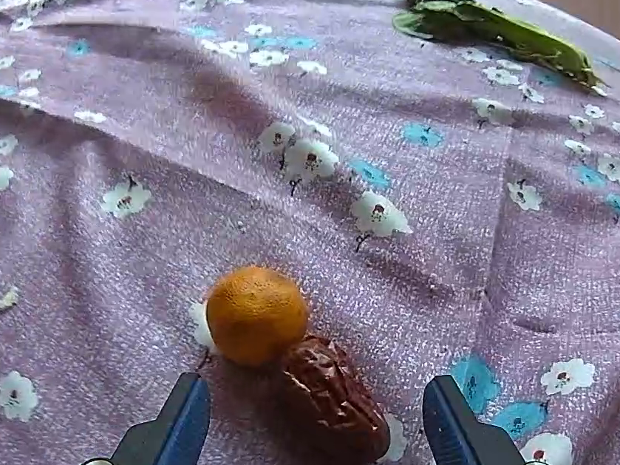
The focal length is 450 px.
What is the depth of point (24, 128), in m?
0.230
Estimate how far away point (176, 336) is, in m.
0.161
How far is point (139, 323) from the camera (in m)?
0.162
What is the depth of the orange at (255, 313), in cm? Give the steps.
Physical size ≈ 3.2 cm
Endpoints: (211, 336), (299, 292)
Size in pixels = √((299 - 211)² + (336 - 292)²) = 98 px
Distance from the camera = focal length · physical size / size in pixels = 450 · 3.2 / 98 = 14.7 cm
